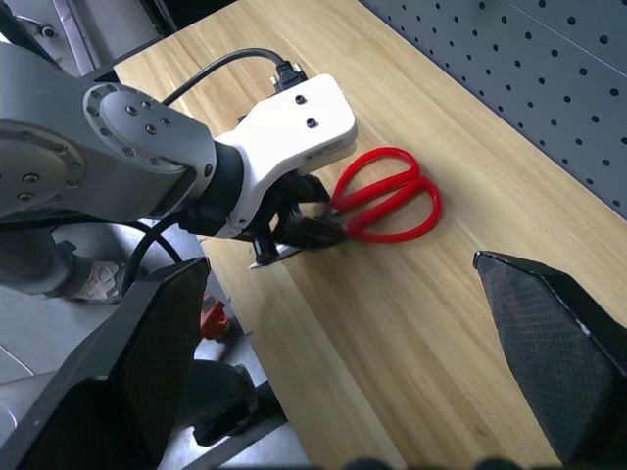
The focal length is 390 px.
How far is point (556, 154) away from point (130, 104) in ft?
1.045

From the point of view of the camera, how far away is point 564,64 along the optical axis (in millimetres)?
265

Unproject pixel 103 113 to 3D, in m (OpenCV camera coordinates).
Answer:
(-0.089, -0.053, 0.165)

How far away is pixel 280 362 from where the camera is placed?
0.953ft

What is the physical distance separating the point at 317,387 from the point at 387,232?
133 mm

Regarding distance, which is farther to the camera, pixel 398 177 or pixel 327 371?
pixel 398 177

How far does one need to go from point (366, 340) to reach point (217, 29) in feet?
1.380

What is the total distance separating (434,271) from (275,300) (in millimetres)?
127

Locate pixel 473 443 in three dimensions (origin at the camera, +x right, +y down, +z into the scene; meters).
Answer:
(0.106, 0.134, 0.247)

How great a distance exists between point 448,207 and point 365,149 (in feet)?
0.306

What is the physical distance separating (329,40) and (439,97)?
149 mm

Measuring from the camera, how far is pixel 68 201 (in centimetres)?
17.2

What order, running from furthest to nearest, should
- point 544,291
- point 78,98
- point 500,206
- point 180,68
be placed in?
1. point 180,68
2. point 500,206
3. point 78,98
4. point 544,291

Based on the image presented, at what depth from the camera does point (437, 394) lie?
0.862ft

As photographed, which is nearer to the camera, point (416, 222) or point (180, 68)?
point (416, 222)

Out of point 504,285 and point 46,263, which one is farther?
point 46,263

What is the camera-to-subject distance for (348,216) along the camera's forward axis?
1.094ft

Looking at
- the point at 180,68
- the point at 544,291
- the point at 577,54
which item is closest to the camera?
the point at 544,291

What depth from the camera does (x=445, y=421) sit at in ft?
0.837

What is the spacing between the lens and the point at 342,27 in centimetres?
44.2

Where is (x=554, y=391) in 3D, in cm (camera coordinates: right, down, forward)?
(4.6, 2.9, 7.2)

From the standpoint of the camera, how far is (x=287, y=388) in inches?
11.09

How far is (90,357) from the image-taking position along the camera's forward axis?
62mm
